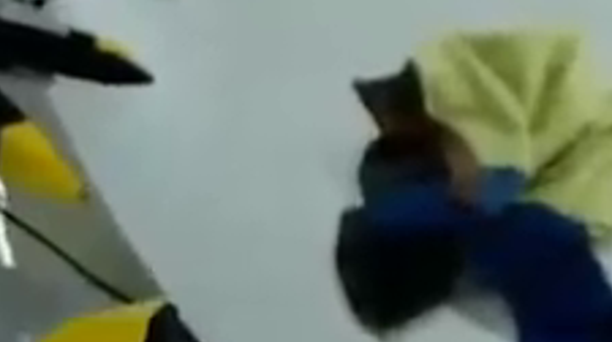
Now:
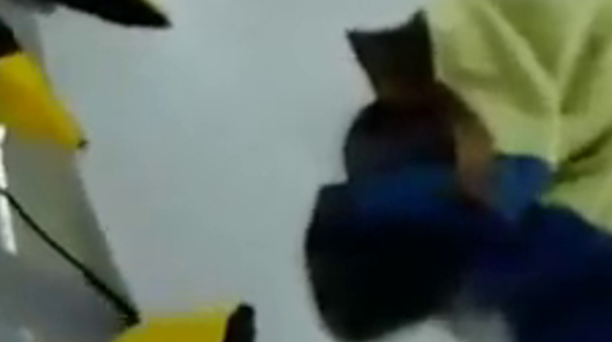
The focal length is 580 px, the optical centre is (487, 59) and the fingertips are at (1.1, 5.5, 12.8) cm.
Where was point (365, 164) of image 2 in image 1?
[378, 188]
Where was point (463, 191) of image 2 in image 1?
[458, 201]
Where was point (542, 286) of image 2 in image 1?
[527, 268]
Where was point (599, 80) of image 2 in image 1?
[558, 103]
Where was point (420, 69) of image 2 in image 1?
[414, 107]
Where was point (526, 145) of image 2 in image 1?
[504, 159]
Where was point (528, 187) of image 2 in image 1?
[509, 192]
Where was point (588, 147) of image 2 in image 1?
[555, 157]
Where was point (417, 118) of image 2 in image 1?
[416, 147]
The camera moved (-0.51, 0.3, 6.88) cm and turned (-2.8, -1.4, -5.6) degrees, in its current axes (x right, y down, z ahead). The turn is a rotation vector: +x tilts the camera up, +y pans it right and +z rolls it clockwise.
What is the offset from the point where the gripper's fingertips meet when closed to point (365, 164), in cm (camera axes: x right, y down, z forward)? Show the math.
Same point in image 1: (378, 188)
Lens distortion: too large to triangulate
Depth ≈ 29.3 cm
Right of the camera ≈ -6.3 cm
Down from the camera ≈ 5.5 cm
From the fingertips = (right, down, depth) - fingertips = (-6.3, 5.5, 29.3) - (1.1, 5.5, 12.8) = (-7.4, 0.0, 16.5) cm
Between the fingers? no
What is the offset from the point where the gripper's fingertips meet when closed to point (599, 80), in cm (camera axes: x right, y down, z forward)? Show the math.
Same point in image 1: (558, 103)
Lens distortion: small
Corrected for the turn = (558, 103) rotated by (2.8, 1.4, 5.6) degrees = (569, 82)
Disparity in x = 569 - 599 = -30 px
Pixels from centre = 569 - 487 = 82 px
Depth = (focal length × move right - pixels from centre × move ahead) / disparity = (580 × (-0.51) - 82 × 6.88) / (-30) = (-295.8 - 564.16) / (-30) = -859.96 / (-30) = 28.7 cm
Right of the camera = (x - centre x) × depth / focal length = (599 - 487) × 28.7 / 580 = 5.5 cm
Down from the camera = (y - centre y) × depth / focal length = (80 - 59) × 28.7 / 580 = 1.0 cm
From the fingertips = (right, down, depth) - fingertips = (5.5, 1.0, 28.7) - (1.1, 5.5, 12.8) = (4.4, -4.5, 15.9) cm
Between the fingers? no
